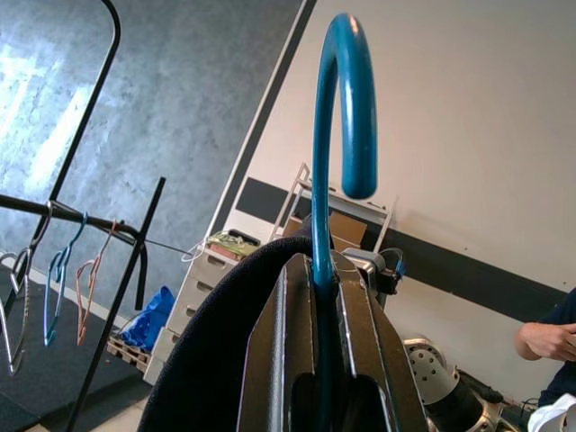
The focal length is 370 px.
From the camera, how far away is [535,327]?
0.958 metres

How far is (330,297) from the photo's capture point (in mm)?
84

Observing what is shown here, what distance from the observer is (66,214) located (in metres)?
0.738

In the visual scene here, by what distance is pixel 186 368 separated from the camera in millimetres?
120

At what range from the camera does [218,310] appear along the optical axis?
12.1cm

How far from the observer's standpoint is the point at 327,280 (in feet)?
0.279

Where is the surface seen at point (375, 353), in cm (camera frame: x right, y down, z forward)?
(1.6, 2.5, 6.7)

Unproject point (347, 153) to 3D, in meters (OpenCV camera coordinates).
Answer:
(0.011, -0.012, 0.068)

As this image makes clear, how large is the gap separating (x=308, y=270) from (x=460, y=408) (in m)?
0.364

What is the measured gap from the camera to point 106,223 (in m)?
0.813

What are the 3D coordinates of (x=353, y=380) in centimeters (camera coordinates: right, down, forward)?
(1.1, 2.9, 6.4)

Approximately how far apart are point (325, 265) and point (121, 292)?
89.2 cm

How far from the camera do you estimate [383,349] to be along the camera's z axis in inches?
2.66

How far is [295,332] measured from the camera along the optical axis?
7.0 cm
